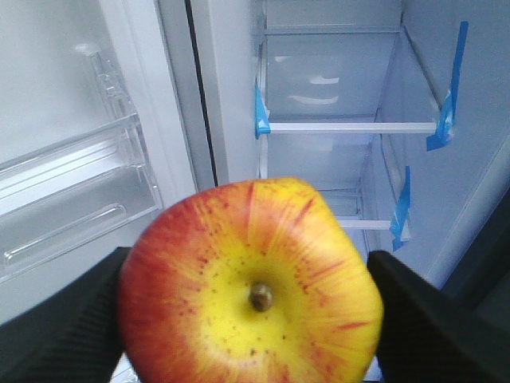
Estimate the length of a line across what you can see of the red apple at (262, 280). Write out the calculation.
True size: about 6.0 cm
Endpoints: (120, 280), (372, 280)
Apparent size = 372 - 120 = 252 px
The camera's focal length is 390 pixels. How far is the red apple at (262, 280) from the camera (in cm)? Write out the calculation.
Distance from the camera = focal length * true size / apparent size = 390 * 6.0 / 252 = 9.3 cm
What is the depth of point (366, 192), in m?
1.08
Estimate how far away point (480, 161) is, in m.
0.51
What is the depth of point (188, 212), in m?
0.10
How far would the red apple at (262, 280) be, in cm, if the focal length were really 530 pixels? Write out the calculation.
Distance from the camera = focal length * true size / apparent size = 530 * 6.0 / 252 = 12.6 cm
